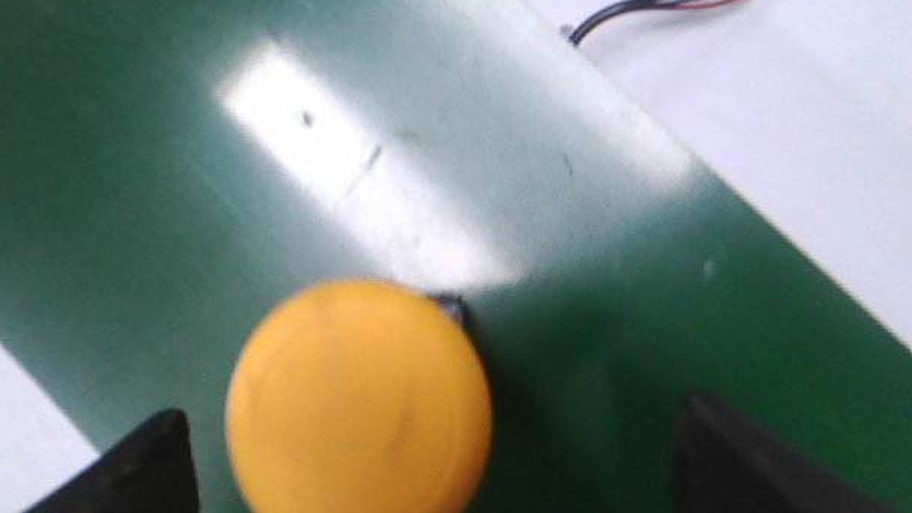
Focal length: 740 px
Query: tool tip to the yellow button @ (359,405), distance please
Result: 2.1 centimetres.
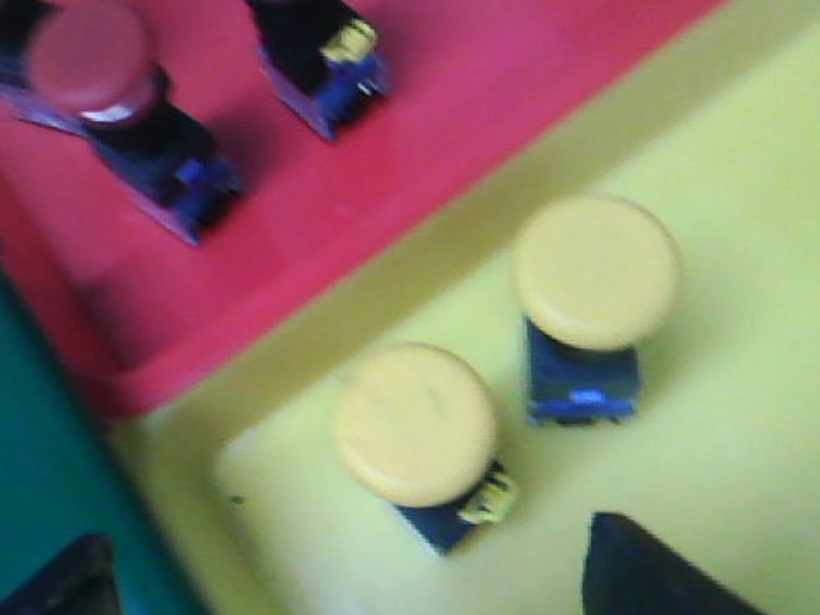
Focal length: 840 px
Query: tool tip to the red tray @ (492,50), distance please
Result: 24.7 centimetres.
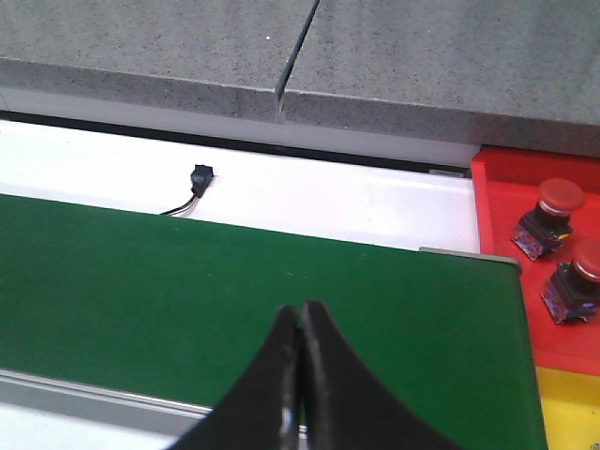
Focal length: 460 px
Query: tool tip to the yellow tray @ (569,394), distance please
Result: 33.0 centimetres.
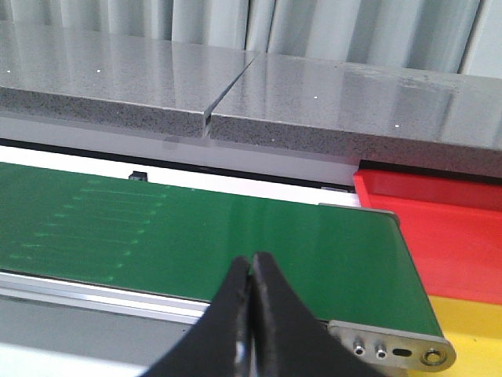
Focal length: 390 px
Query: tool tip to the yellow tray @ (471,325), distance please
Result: 30.5 centimetres.
